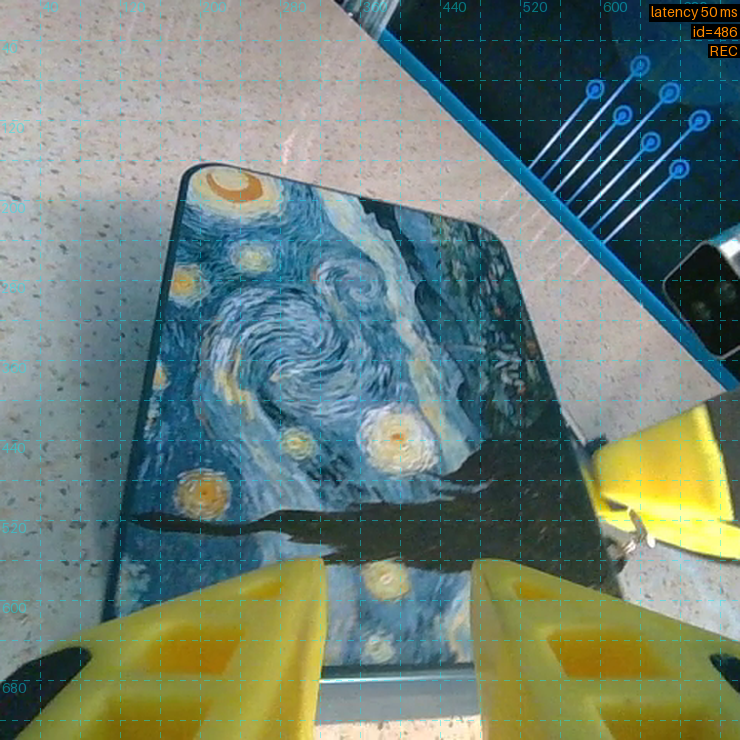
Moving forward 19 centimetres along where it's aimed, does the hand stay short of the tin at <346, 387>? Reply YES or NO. NO
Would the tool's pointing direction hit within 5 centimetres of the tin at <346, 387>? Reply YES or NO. YES
